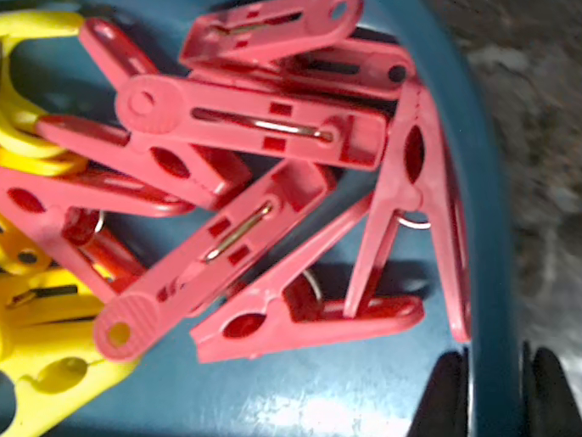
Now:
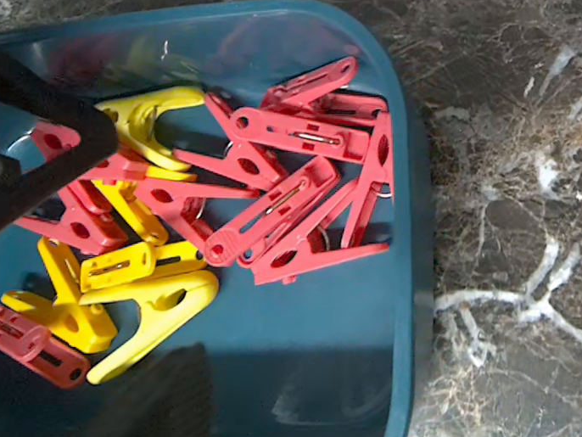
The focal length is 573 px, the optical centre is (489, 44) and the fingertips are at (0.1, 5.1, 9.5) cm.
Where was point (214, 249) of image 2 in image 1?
[119, 331]
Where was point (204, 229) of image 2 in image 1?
[104, 261]
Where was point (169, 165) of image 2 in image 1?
[30, 150]
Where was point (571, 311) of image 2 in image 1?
out of view
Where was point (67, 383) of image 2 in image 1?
out of view
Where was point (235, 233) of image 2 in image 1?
[153, 303]
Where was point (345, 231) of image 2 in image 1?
[350, 277]
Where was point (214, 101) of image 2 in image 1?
[98, 36]
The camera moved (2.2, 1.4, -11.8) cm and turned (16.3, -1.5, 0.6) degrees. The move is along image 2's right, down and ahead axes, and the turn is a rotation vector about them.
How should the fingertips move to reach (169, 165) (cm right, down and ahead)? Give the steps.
Same point in image 1: (30, 150)
Lens distortion: small
With the camera's turn undone = (30, 150) rotated by (-16.3, 1.5, -0.6) degrees = (12, 334)
Shift in y = 334 − 165 = 169 px
Pixels from centre = 334 − 44 = 290 px
Depth = (focal length × move down − pixels from centre × move ahead) ÷ shift = (573 × 1.4 − 290 × (-11.8)) ÷ 169 = (802.2 − (-3422)) ÷ 169 = 4224.2 ÷ 169 = 25.0 cm
Right of the camera ≈ -14.0 cm
Down from the camera ≈ 4.9 cm
Offset = (right, down, depth) − fingertips = (-14.0, 4.9, 25.0) − (0.1, 5.1, 9.5) = (-14.1, -0.2, 15.5) cm
Would closing now pinch that exact spot? no
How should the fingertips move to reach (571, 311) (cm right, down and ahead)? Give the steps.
Same point in image 1: out of view, so can't triangulate
Estimated depth ≈ 22.3 cm
Right of the camera ≈ 3.2 cm
Down from the camera ≈ 9.7 cm
Offset = (right, down, depth) − fingertips = (3.2, 9.7, 22.3) − (0.1, 5.1, 9.5) = (3.1, 4.6, 12.8) cm
Would closing now pinch that exact spot? no
